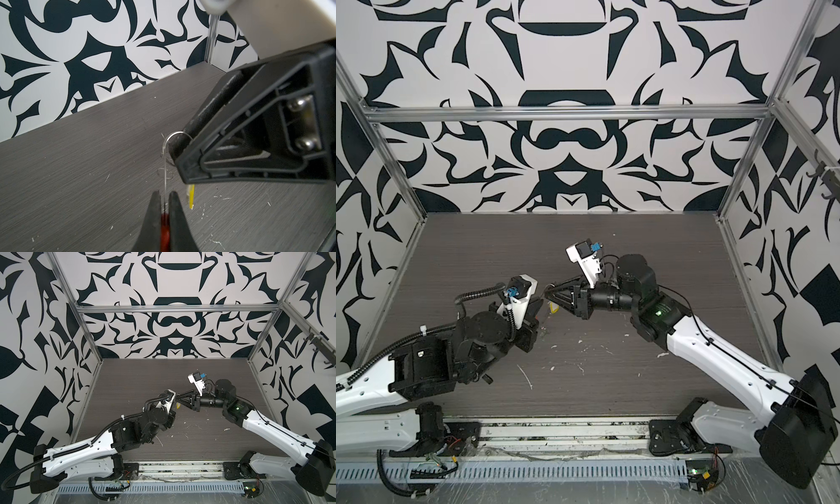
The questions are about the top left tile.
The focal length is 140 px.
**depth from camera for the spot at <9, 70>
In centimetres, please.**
Around 42.4 centimetres

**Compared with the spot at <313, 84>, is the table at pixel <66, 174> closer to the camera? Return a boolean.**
False

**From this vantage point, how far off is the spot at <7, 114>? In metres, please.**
Around 0.484 metres

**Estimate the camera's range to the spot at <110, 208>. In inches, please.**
Around 14.0 inches

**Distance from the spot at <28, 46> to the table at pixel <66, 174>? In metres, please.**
Around 0.391 metres

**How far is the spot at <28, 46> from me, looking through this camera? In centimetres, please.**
Around 41.7 centimetres

